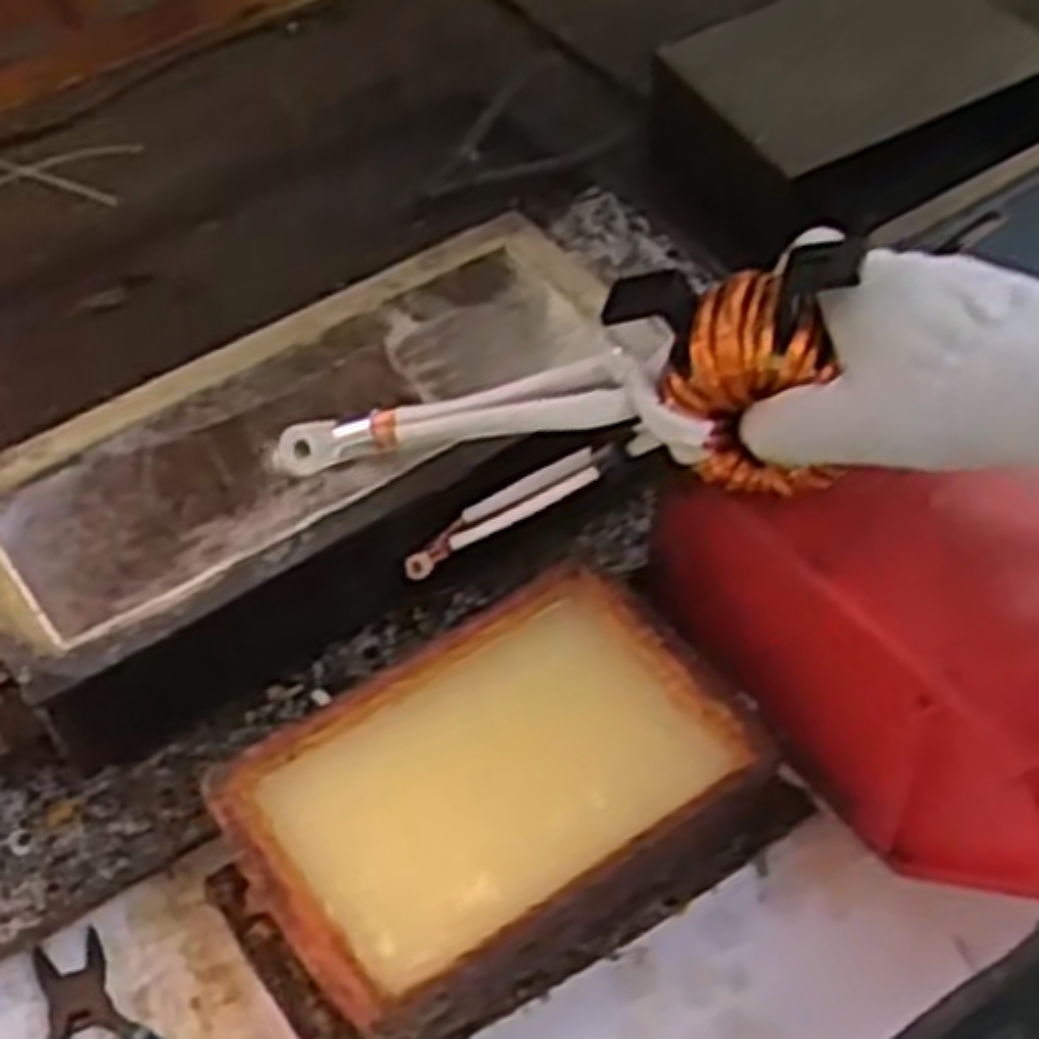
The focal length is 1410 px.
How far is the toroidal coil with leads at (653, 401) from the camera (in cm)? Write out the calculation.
Edge pixels: (273, 467), (827, 327)
Real size ≈ 24.7 cm
Size in the image = √((827 − 273)² + (467 − 327)²) = 571 px
Depth = focal length × real size / size in the image = 1410 × 24.7 / 571 = 61.0 cm
